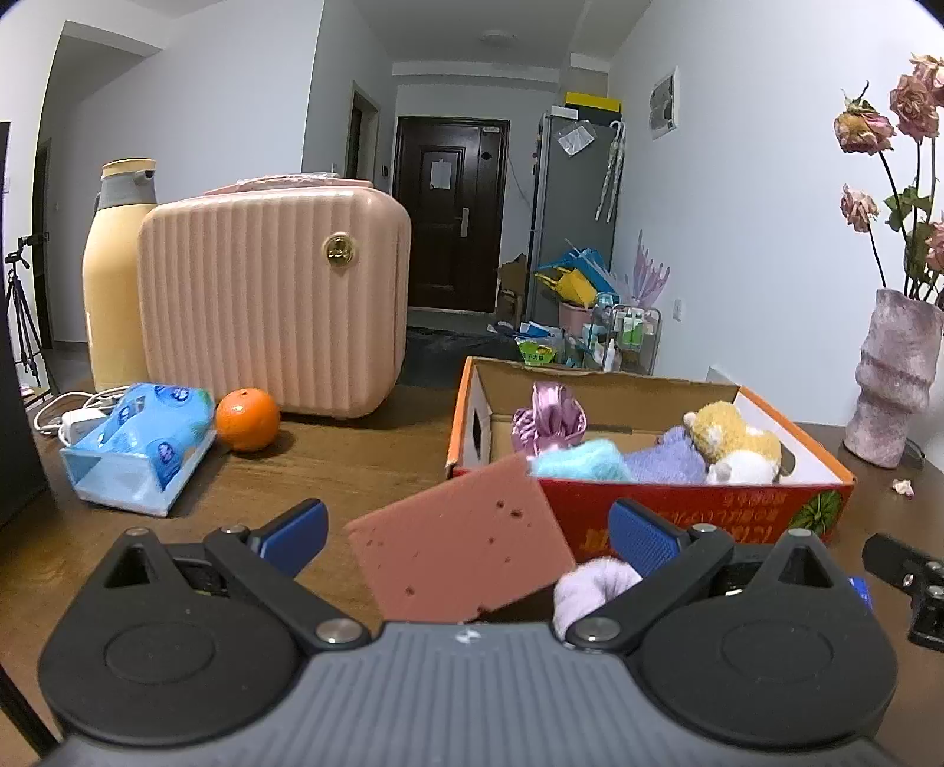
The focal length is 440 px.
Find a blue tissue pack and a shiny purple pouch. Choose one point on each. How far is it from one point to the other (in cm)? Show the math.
Blue tissue pack: at (139, 449), depth ≈ 25.6 cm
Shiny purple pouch: at (549, 416), depth ≈ 38.3 cm
Gap in the image plane ≈ 31.3 cm
Depth gap = 38.3 - 25.6 = 12.7 cm
Total distance = √(gap in the image plane² + depth gap²) = √(31.3² + 12.7²) = 33.8 cm
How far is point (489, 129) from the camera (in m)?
4.097
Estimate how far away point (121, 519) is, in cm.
25.7
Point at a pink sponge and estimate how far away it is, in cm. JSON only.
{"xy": [466, 555], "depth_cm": 20.9}
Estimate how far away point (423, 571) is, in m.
0.205
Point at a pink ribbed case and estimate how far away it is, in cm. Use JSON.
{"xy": [278, 301], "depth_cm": 39.4}
